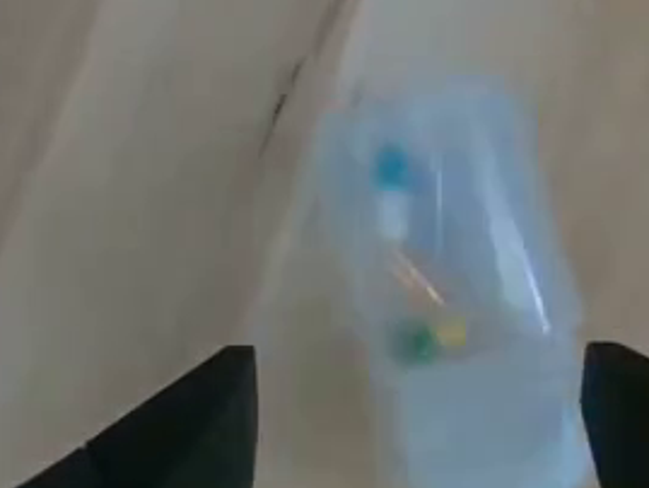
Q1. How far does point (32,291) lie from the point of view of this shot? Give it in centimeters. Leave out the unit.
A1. 13.8

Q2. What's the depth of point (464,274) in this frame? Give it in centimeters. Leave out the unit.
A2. 13.9

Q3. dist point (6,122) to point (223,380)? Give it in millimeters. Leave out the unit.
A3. 76

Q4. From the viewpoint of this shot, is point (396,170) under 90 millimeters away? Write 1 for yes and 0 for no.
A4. 0

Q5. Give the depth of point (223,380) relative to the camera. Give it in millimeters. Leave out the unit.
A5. 94

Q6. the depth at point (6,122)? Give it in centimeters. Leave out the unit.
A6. 14.2

